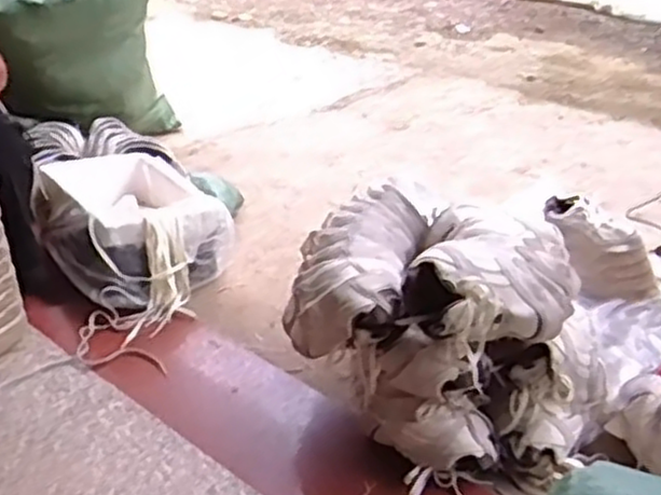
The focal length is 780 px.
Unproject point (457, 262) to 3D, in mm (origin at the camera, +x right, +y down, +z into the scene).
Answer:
(170, 20, 1038)

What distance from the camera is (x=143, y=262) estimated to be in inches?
57.94

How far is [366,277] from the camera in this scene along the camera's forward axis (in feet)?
3.54

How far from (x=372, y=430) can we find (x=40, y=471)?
49.9 cm

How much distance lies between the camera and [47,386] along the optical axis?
51.98 inches

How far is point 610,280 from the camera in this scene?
1.71 meters

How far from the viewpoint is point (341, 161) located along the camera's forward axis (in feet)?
7.81

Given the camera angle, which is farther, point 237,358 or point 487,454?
point 237,358

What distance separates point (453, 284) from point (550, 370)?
21.4 centimetres

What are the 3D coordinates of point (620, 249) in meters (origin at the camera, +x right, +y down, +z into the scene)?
(0.639, 0.005, 1.706)

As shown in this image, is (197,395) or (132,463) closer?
(132,463)

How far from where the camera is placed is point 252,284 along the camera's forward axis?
1671 mm

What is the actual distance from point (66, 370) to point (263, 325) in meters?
0.37

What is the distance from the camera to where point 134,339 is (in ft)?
4.73

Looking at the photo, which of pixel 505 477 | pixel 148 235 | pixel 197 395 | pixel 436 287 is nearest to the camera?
pixel 436 287

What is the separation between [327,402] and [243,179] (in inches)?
47.49

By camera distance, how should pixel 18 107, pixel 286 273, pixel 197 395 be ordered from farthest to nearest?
1. pixel 18 107
2. pixel 286 273
3. pixel 197 395

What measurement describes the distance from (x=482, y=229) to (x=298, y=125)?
1.35 metres

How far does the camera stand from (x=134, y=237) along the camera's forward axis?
1463 millimetres

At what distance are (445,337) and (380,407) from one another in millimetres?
178

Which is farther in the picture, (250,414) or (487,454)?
(250,414)

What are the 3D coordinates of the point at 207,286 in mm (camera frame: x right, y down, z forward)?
(-254, 81, 1619)

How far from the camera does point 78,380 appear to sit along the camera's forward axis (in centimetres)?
133.0
